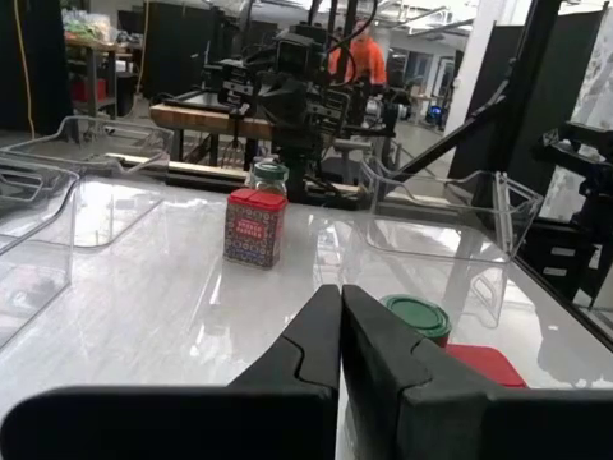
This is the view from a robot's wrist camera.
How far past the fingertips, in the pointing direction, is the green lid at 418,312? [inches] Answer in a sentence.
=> The along-axis distance from the fingertips to the green lid at 418,312 works out to 4.6 in.
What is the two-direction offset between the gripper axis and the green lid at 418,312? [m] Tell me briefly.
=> Move 0.056 m right and 0.071 m down.
